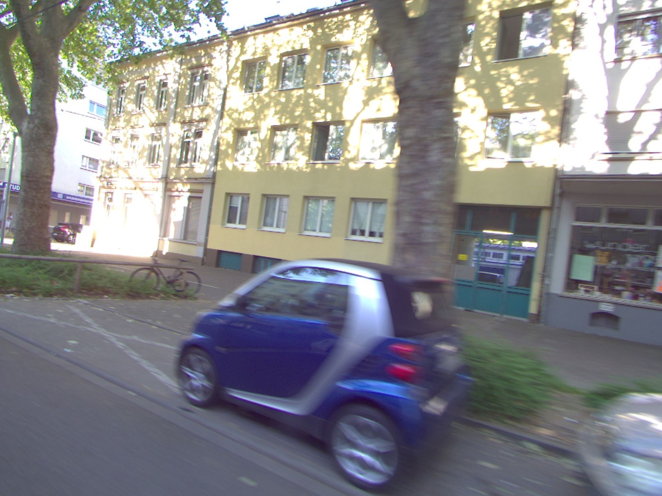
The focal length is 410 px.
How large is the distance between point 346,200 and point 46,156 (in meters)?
11.0

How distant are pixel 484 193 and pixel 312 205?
7.89 meters

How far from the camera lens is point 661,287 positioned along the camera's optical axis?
41.3ft

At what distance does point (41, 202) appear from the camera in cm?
1134

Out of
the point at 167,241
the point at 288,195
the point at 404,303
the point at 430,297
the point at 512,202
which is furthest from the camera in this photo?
the point at 167,241

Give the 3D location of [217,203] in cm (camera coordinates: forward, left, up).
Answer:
(2248, 629, 235)

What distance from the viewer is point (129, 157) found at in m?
27.6

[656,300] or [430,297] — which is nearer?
[430,297]

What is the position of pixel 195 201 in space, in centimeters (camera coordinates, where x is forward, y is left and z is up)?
(2390, 796, 260)

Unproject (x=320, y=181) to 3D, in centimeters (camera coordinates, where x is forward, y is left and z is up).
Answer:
(1905, 48, 298)

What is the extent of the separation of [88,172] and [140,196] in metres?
20.8

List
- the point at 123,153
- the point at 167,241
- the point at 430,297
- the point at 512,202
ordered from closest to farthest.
the point at 430,297 < the point at 512,202 < the point at 167,241 < the point at 123,153

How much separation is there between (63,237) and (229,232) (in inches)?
721

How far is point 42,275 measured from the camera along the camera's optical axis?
996 cm

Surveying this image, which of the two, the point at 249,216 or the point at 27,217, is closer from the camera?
the point at 27,217

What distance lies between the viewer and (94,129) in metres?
42.3

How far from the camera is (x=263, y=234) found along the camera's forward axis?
20.6 meters

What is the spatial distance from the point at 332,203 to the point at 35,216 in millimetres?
11420

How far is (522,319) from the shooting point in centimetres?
1456

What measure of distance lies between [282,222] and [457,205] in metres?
15.5

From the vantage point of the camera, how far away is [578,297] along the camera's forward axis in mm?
13467

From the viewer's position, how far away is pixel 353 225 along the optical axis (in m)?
18.4
